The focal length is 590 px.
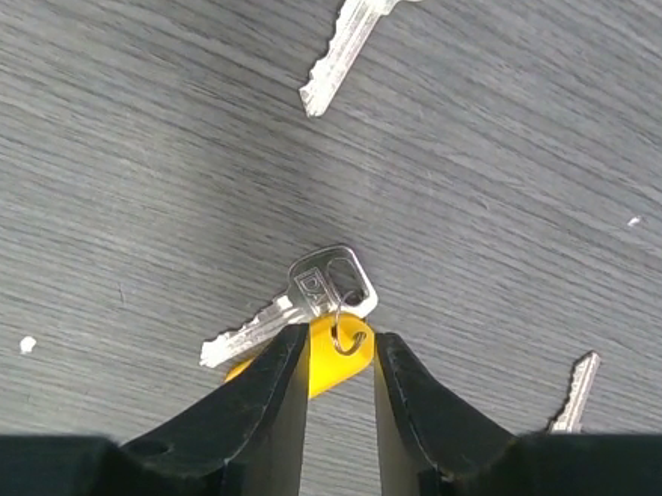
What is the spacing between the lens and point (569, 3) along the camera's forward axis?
0.142m

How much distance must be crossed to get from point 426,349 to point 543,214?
2.06 inches

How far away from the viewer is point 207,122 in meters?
0.141

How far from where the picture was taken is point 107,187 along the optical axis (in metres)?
0.144

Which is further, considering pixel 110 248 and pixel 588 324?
pixel 588 324

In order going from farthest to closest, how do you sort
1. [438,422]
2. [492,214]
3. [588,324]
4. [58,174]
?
1. [588,324]
2. [492,214]
3. [58,174]
4. [438,422]

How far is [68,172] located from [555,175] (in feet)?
0.409

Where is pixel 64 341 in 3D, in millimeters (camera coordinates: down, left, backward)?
(25, 72, -160)

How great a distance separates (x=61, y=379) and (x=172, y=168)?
0.228 ft

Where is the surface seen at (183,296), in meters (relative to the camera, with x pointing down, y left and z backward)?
(0.013, 0.039, -0.159)

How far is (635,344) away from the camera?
0.622 feet

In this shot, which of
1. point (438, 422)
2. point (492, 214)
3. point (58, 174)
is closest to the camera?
point (438, 422)

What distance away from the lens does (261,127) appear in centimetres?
14.4

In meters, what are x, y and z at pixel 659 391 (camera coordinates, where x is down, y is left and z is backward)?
(0.050, -0.115, -0.200)

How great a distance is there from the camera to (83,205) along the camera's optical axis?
14.5 centimetres

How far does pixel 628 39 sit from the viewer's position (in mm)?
147

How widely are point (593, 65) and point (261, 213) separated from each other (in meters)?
0.092

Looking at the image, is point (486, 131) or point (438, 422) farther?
point (486, 131)

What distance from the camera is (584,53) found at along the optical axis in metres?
0.147

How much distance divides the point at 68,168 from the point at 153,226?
0.077 ft

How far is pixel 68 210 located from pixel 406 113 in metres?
0.086

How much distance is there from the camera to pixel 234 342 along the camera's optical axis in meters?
0.167

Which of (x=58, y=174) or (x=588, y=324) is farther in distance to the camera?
(x=588, y=324)
